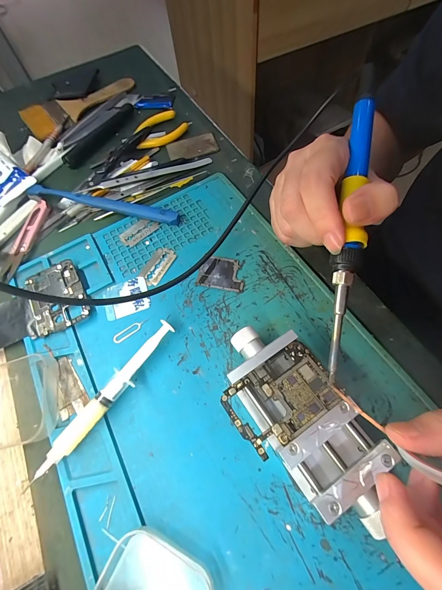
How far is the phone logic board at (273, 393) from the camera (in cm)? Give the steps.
Edges: (239, 431), (325, 369)
Real span across the line of sight: about 6.9 cm
Span in the image = sqrt((325 - 239)^2 + (431 - 369)^2) = 106 px
Focal length: about 280 px
Depth = focal length * real span / span in the image = 280 * 6.9 / 106 = 18.2 cm
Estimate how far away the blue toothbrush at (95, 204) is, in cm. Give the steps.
Edges: (28, 188), (180, 219)
Real span across the line of sight: about 16.7 cm
Span in the image = sqrt((180 - 28)^2 + (219 - 188)^2) = 155 px
Depth = focal length * real span / span in the image = 280 * 16.7 / 155 = 30.2 cm
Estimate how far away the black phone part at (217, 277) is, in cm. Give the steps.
Edges: (197, 276), (243, 284)
Real span across the line of sight: about 4.3 cm
Span in the image = sqrt((243 - 197)^2 + (284 - 276)^2) = 47 px
Depth = focal length * real span / span in the image = 280 * 4.3 / 47 = 25.6 cm
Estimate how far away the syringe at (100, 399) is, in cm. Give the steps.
Edges: (172, 326), (24, 491)
Real span across the line of sight: about 16.6 cm
Span in the image = sqrt((172 - 24)^2 + (491 - 326)^2) = 222 px
Depth = focal length * real span / span in the image = 280 * 16.6 / 222 = 20.9 cm
